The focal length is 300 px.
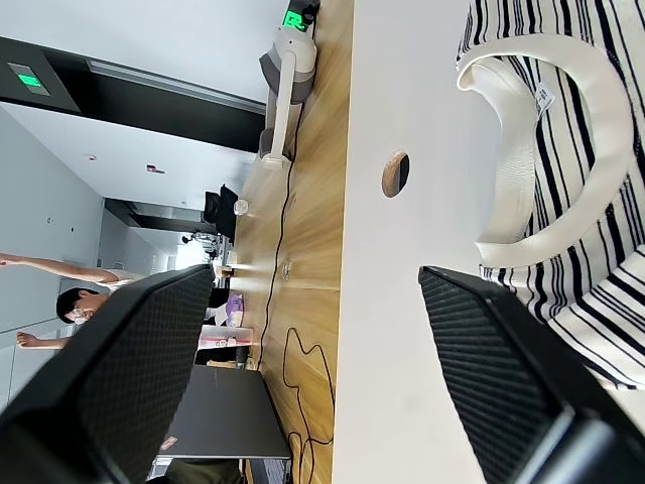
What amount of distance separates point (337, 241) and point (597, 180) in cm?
33.5

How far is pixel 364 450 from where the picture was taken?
33.2 centimetres

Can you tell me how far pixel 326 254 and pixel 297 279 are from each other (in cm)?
15.6

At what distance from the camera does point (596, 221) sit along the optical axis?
15.0 cm

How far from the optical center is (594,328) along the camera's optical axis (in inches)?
5.39

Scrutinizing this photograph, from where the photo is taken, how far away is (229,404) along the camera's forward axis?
0.646 m

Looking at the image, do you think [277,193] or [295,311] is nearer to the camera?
[295,311]

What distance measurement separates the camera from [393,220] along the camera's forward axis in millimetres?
323

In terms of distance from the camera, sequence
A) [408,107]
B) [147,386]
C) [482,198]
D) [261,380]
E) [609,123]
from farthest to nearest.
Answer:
[261,380] > [408,107] > [482,198] > [609,123] > [147,386]

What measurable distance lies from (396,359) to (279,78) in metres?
0.604

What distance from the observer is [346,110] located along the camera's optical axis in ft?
1.587

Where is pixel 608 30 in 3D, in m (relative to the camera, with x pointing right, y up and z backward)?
(0.143, 0.116, -0.149)

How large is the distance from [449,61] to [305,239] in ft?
1.314

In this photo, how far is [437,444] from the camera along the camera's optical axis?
238 millimetres

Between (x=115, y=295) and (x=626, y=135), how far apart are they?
0.211 meters

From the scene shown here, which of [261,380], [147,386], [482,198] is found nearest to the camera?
[147,386]

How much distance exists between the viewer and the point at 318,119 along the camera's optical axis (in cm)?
61.2

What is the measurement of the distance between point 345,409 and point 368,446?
5.9cm

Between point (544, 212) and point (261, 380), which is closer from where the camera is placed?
point (544, 212)

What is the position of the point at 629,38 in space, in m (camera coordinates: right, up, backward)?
(0.146, 0.106, -0.141)

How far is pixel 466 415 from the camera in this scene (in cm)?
7.6

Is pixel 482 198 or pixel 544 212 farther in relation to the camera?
pixel 482 198

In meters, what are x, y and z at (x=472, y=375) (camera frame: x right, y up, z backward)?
(0.034, -0.027, -0.071)
